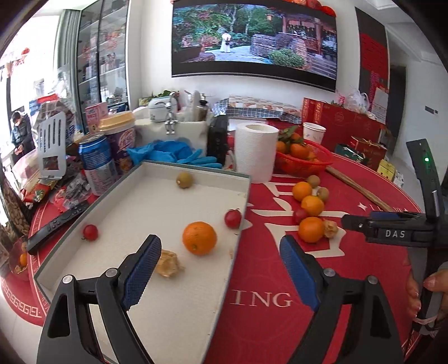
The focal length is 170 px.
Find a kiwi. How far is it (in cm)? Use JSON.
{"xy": [184, 180], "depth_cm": 27.8}
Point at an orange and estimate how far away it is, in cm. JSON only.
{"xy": [199, 238], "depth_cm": 16.7}
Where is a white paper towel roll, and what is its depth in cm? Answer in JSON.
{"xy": [255, 140], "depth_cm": 27.1}
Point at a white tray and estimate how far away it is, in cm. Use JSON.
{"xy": [175, 317], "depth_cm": 12.4}
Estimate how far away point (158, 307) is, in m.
0.131
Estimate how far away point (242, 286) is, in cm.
15.8
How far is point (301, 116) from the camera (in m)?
1.440
